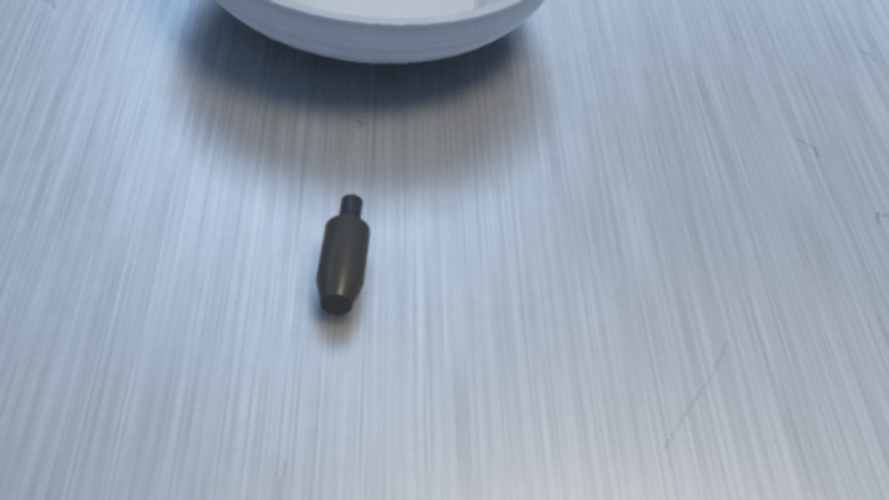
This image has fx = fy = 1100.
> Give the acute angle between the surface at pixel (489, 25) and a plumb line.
approximately 9 degrees
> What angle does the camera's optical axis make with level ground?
approximately 46 degrees
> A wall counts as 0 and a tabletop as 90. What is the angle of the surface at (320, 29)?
approximately 8 degrees
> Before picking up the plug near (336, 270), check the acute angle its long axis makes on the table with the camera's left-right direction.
approximately 87 degrees
